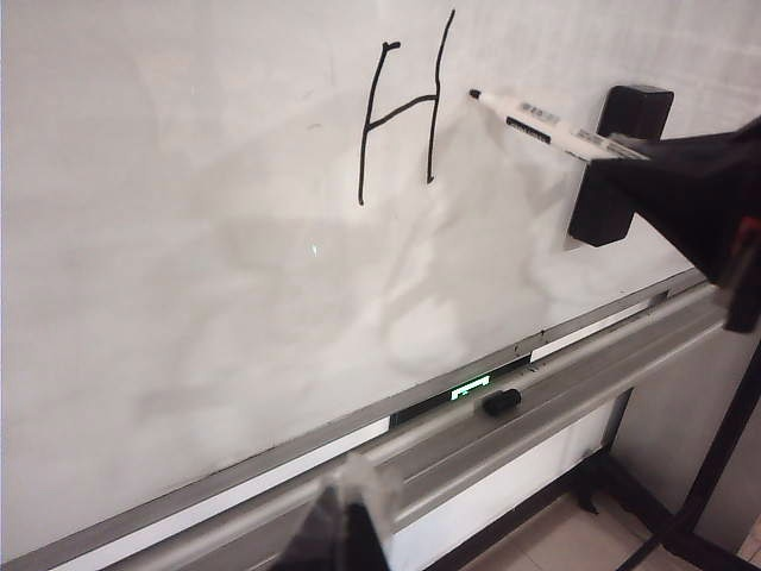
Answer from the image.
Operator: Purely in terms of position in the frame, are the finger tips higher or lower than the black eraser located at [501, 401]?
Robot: lower
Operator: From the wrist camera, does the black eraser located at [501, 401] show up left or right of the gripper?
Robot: right
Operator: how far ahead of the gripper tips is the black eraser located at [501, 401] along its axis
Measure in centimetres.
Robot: 29.7 cm
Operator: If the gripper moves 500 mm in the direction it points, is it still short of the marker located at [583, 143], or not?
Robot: nope
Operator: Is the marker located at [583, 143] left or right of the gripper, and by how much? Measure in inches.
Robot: 4.2 in to the right
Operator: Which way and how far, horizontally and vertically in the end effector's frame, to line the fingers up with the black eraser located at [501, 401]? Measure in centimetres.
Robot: 10.2 cm to the right; 23.4 cm down
